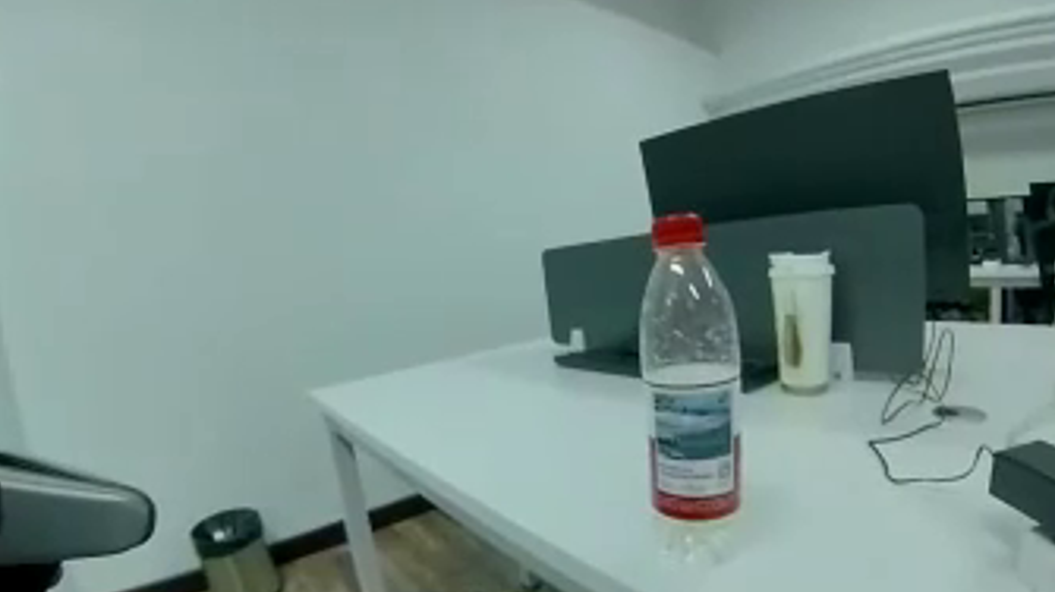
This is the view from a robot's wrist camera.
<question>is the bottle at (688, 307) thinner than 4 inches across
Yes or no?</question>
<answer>yes</answer>
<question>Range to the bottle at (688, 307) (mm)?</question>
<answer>273</answer>
